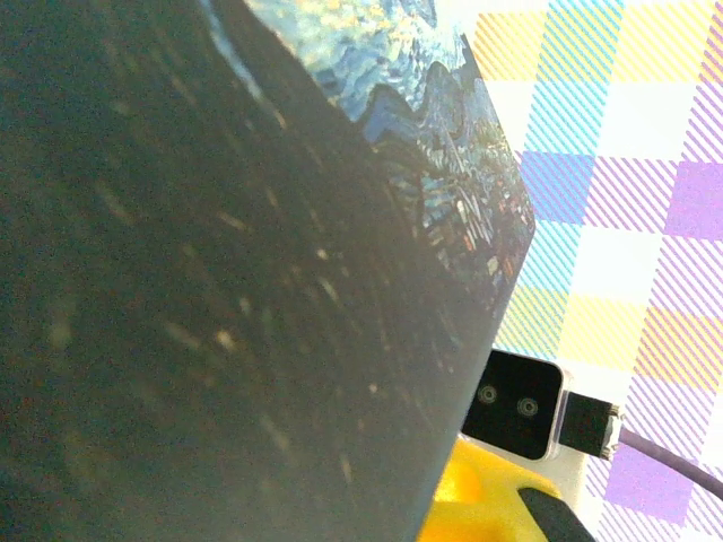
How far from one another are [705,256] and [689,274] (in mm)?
26

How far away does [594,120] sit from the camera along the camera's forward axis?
551 mm

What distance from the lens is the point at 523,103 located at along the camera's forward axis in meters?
0.582

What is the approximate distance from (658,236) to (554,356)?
0.639ft

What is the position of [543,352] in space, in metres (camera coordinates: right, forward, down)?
(0.255, 0.595, 0.108)

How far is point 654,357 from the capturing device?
54.4 centimetres

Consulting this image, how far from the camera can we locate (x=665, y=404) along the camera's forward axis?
1.783 ft

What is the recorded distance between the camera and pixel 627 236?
0.546 metres

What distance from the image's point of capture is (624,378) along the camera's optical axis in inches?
22.02

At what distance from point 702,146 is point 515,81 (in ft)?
0.755

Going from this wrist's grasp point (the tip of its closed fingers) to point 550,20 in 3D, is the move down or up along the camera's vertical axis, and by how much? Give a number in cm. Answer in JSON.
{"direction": "up", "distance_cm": 35.7}

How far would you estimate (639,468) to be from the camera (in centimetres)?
55.9

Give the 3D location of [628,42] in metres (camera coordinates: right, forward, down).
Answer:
(0.331, 0.531, -0.279)

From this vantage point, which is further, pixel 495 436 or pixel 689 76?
pixel 689 76

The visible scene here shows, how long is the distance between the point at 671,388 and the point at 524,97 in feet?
1.349

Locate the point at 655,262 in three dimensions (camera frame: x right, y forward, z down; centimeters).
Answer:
(36.8, 53.7, -1.2)

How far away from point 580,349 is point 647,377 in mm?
83

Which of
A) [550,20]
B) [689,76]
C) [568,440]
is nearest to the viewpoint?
[568,440]

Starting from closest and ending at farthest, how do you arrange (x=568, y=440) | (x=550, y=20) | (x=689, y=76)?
1. (x=568, y=440)
2. (x=689, y=76)
3. (x=550, y=20)

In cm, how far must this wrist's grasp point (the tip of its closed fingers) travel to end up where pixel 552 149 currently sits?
57.7

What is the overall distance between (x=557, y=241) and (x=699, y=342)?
20.1cm

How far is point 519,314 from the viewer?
604 mm

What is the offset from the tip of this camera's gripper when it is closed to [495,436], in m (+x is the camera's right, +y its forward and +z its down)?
(0.060, 0.098, 0.036)

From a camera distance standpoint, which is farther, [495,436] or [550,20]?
[550,20]

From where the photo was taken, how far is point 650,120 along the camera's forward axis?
20.80 inches

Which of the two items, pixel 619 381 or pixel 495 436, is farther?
pixel 619 381
